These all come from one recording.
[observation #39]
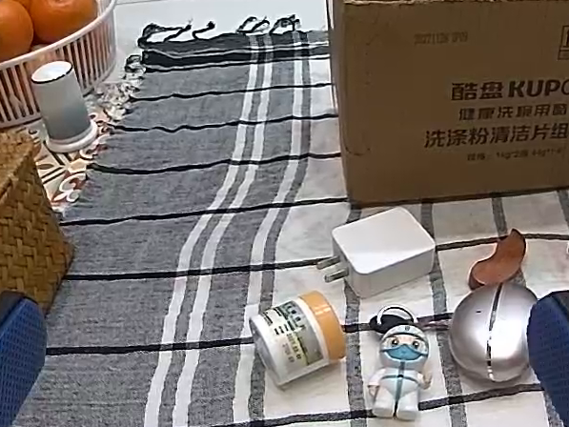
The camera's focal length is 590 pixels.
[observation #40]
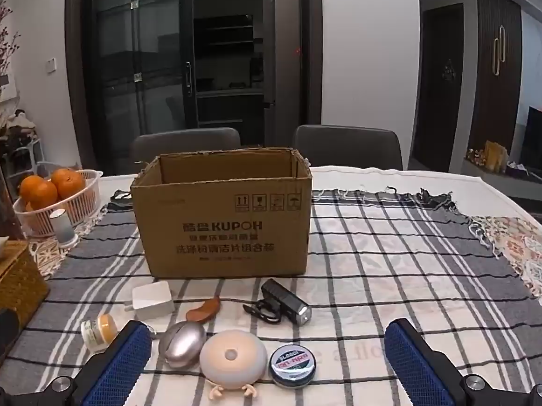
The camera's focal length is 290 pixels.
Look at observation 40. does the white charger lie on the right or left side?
left
